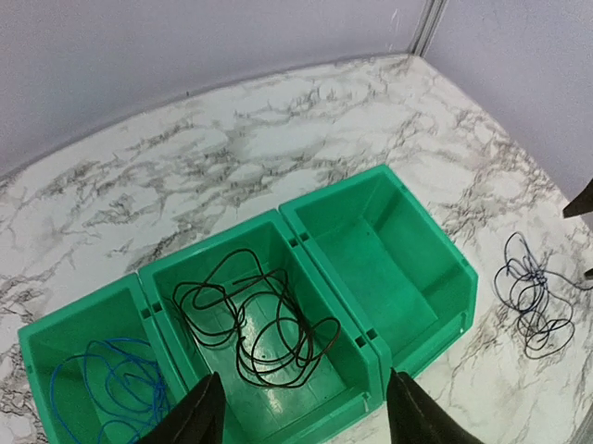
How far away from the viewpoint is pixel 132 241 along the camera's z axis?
11.97 inches

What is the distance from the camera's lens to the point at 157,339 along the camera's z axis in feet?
0.61

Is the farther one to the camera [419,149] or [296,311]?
[419,149]

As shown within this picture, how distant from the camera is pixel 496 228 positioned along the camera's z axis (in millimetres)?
375

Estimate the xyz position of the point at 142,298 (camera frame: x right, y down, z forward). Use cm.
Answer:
(-11.4, 5.0, 19.9)

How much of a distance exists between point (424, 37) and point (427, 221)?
0.58 meters

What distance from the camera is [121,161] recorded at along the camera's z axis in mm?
358

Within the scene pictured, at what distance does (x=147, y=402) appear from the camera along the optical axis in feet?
0.73

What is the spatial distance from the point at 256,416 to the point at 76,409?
0.16 metres

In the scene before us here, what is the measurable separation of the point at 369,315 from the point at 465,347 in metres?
0.12

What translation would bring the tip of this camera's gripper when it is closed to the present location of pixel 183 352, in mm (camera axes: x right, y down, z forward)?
(-79, 29, 93)

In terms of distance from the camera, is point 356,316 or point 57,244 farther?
point 57,244

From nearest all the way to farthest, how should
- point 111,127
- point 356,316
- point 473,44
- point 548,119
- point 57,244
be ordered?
point 356,316, point 57,244, point 111,127, point 548,119, point 473,44

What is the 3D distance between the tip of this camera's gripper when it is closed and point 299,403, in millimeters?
180

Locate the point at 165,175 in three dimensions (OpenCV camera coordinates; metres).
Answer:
(-0.167, -0.065, 0.353)

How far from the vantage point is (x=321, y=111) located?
447 millimetres

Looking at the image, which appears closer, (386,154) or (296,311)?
(296,311)

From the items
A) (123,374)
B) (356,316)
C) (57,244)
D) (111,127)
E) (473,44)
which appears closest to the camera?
(356,316)

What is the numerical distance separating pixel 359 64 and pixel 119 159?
0.46 meters

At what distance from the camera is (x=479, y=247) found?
0.35 meters

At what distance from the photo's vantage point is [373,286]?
0.31 m

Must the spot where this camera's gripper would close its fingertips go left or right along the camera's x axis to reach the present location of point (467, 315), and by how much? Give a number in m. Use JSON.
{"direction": "right", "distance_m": 0.153}

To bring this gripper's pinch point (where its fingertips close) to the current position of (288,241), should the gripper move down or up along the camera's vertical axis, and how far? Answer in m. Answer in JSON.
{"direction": "up", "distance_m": 0.043}

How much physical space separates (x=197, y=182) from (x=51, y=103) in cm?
26.5

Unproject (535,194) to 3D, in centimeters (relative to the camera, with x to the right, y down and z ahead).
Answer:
(39.4, -5.7, 42.7)

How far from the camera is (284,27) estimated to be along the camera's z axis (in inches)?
17.65

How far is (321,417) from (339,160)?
301 mm
